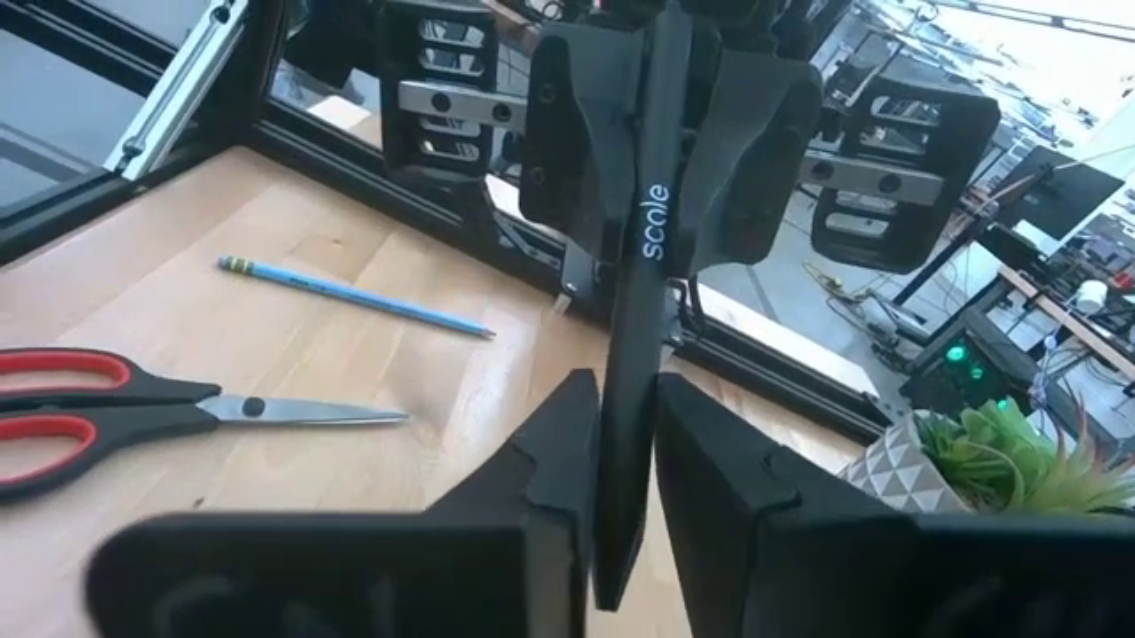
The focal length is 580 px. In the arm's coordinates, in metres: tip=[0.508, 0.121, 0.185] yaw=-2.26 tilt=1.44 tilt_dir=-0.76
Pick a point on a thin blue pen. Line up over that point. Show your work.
Thin blue pen: pixel (234, 264)
Spot straight below the gripper: (624, 413)
Gap right in the picture ~ -0.158 m
Gap up in the picture ~ 0.235 m
Picture right, in the arm's axes = (cos(yaw), sin(yaw)) = (cos(-2.26), sin(-2.26)) = (-0.636, -0.772)
Picture up, in the arm's axes = (-sin(yaw), cos(yaw)) = (0.772, -0.636)
Move = gap right * picture right + gap up * picture up = -0.158 * (-0.636, -0.772) + 0.235 * (0.772, -0.636) = (0.282, -0.027) m
New position = tip + move = (0.508, 0.121) + (0.282, -0.027) = (0.790, 0.094) m
Length of the move = sqrt(0.282**2 + (-0.027)**2) = 0.283 m
Lined up to begin with (within 0.02 m)? 0.283 >= 0.02, so no
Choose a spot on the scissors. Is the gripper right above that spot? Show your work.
Scissors: pixel (148, 408)
Spot straight below the gripper: (624, 413)
Gap right in the picture ~ -0.133 m
Gap up in the picture ~ 0.113 m
Picture right, in the arm's axes = (cos(yaw), sin(yaw)) = (cos(-2.26), sin(-2.26)) = (-0.636, -0.772)
Picture up, in the arm's axes = (-sin(yaw), cos(yaw)) = (0.772, -0.636)
Move = gap right * picture right + gap up * picture up = -0.133 * (-0.636, -0.772) + 0.113 * (0.772, -0.636) = (0.172, 0.031) m
New position = tip + move = (0.508, 0.121) + (0.172, 0.031) = (0.680, 0.152) m
Length of the move = sqrt(0.172**2 + 0.031**2) = 0.175 m
Lined up (within 0.02 m)? 0.175 >= 0.02, so no
